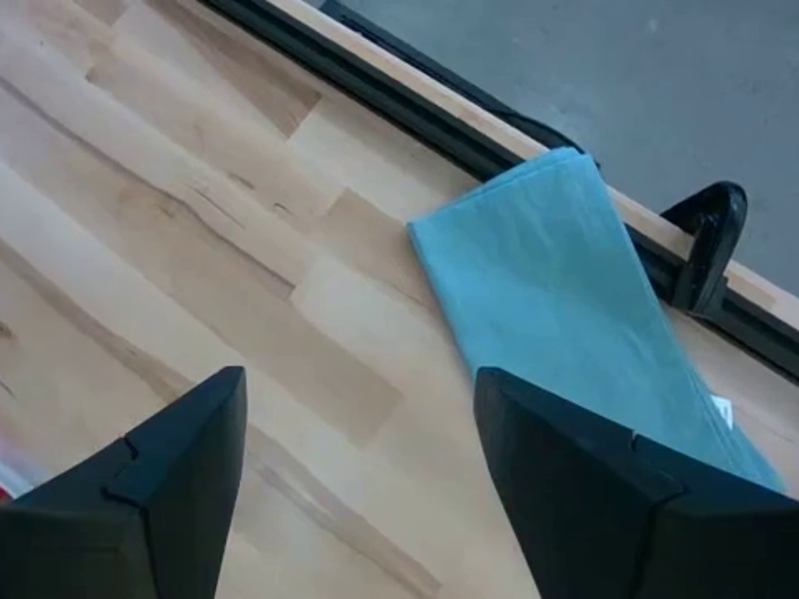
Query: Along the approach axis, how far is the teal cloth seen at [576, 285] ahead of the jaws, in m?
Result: 0.213
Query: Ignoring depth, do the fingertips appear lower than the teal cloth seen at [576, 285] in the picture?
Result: yes
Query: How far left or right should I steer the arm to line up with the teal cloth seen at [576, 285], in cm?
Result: right by 14.3
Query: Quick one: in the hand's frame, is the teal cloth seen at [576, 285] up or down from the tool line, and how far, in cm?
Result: down by 5.3
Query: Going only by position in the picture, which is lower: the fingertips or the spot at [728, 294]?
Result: the fingertips
